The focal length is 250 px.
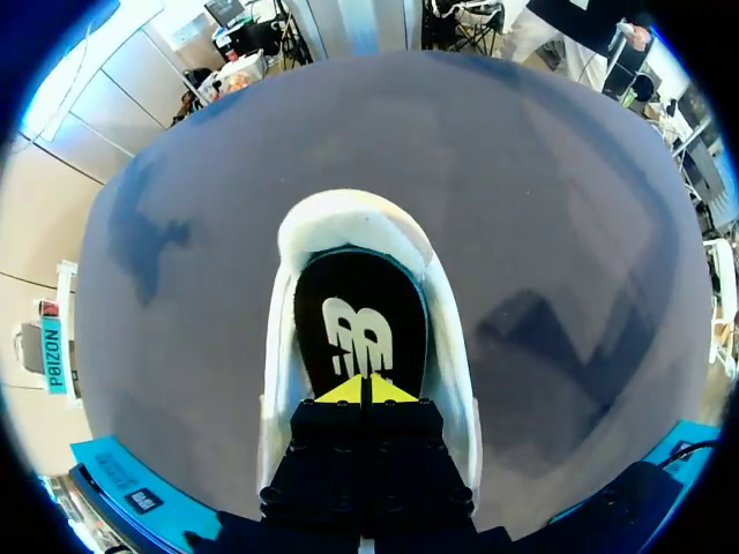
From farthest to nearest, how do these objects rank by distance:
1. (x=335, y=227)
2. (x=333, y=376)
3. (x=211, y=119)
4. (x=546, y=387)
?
1. (x=211, y=119)
2. (x=546, y=387)
3. (x=333, y=376)
4. (x=335, y=227)

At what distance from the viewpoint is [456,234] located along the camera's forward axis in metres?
0.183

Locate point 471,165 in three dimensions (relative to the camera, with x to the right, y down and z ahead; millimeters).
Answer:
(96, -108, 192)

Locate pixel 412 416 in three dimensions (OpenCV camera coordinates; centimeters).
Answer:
(1.6, 4.7, 7.5)

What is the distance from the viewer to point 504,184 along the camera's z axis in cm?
18.5

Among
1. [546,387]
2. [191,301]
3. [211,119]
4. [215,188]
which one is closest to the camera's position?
[546,387]

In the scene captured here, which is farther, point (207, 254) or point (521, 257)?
point (207, 254)

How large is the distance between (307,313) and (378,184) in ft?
0.468

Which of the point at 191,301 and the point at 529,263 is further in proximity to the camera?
the point at 191,301

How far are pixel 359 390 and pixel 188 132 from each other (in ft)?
1.525

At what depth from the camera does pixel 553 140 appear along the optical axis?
0.185 meters

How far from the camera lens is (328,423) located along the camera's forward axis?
0.234 feet

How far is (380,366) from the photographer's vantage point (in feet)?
0.353

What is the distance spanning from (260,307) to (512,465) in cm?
26.7

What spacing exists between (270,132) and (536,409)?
393mm

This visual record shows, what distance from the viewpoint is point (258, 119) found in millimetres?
243

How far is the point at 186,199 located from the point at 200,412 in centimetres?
25.8

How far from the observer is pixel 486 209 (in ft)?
0.602

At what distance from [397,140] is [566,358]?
0.254 m

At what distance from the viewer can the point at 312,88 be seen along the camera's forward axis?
0.792 feet

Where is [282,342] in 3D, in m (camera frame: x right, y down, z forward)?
(-0.039, 0.027, 0.105)

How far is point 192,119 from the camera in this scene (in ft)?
0.921

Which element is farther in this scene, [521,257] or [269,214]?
[269,214]
